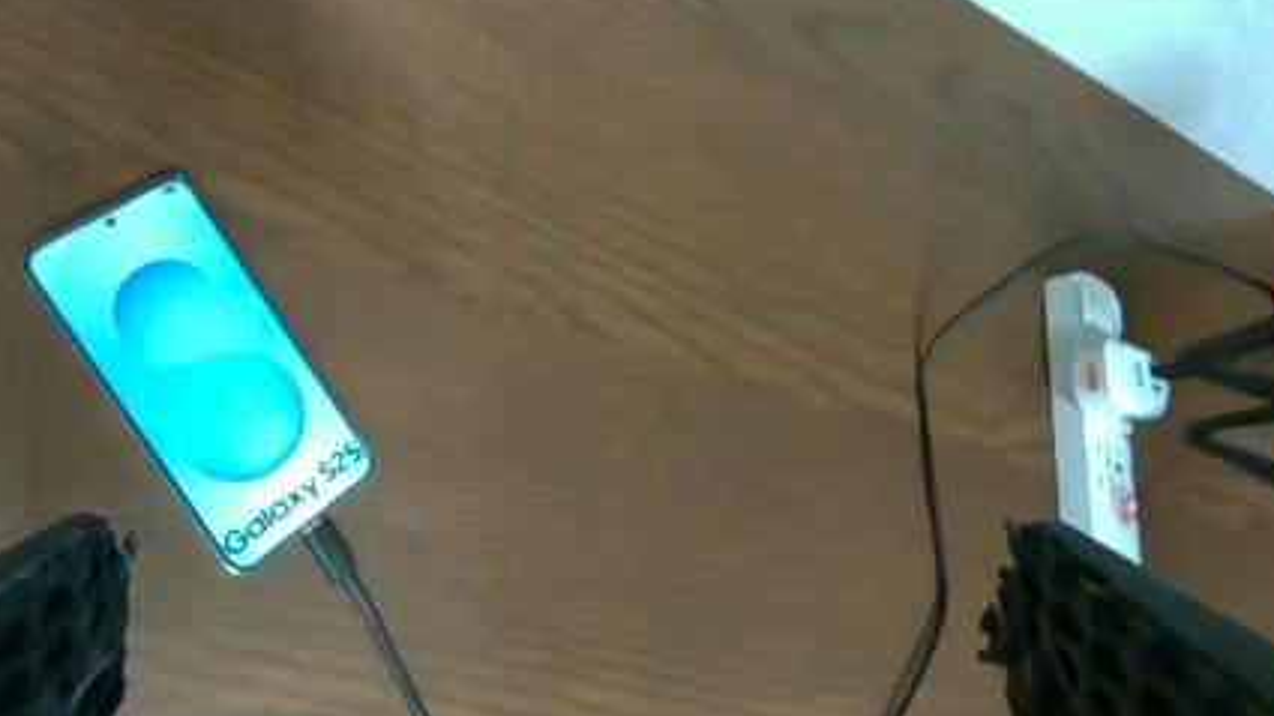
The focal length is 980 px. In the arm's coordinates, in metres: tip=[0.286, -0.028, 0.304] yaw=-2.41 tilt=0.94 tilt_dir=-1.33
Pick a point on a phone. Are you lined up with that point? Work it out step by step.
Phone: pixel (262, 453)
Where the gripper would land if lowered straight down: (77, 569)
Error right in the image ≈ 0.059 m
Error up in the image ≈ 0.044 m
Image right, in the arm's axes = (cos(yaw), sin(yaw)) = (cos(-2.41), sin(-2.41)) = (-0.744, -0.668)
Image up, in the arm's axes = (-sin(yaw), cos(yaw)) = (0.668, -0.744)
Move = error right × image right + error up × image up = 0.059 × (-0.744, -0.668) + 0.044 × (0.668, -0.744) = (-0.015, -0.072) m
New position = tip + move = (0.286, -0.028) + (-0.015, -0.072) = (0.271, -0.100) m
Length of the move = √((-0.015)² + (-0.072)²) = 0.074 m
Lined up (within 0.02 m)? 0.074 ≥ 0.02, so no
